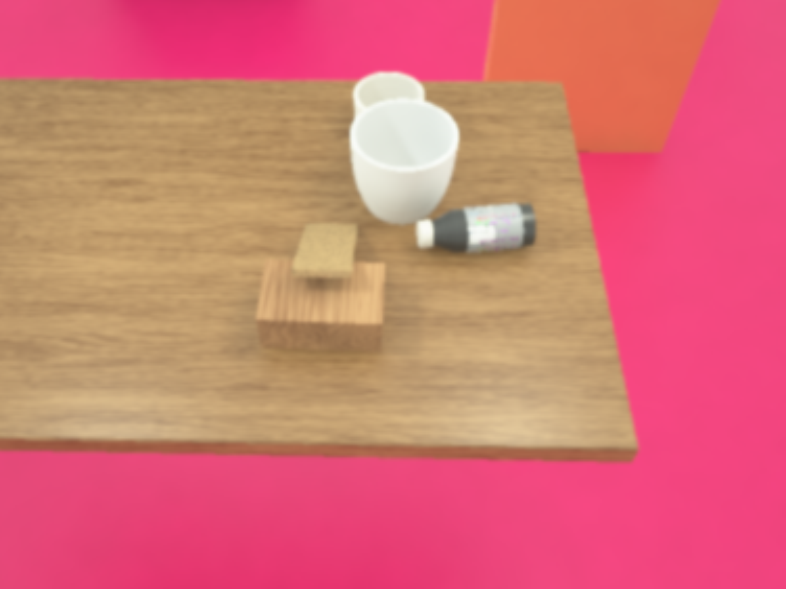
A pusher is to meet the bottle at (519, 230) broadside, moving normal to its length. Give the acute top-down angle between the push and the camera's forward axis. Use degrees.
approximately 8 degrees
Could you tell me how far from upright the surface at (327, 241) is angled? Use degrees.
approximately 61 degrees
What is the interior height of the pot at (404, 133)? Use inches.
approximately 3.8 in
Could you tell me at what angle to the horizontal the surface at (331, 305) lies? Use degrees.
approximately 0 degrees
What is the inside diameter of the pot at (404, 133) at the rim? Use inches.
approximately 4.5 in
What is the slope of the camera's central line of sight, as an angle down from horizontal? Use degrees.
approximately 52 degrees
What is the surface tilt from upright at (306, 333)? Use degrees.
approximately 0 degrees
